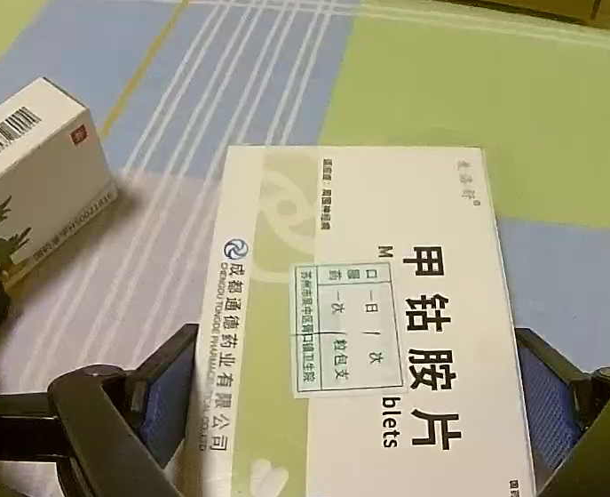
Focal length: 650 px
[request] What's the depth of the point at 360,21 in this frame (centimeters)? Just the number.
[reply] 24.8
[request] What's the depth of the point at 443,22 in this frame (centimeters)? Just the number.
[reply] 24.6
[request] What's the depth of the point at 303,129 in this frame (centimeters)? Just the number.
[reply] 21.4
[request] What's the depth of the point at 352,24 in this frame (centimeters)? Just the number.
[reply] 24.7
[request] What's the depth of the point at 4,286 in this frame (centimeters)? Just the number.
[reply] 17.8
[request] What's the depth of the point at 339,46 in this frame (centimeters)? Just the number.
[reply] 23.9
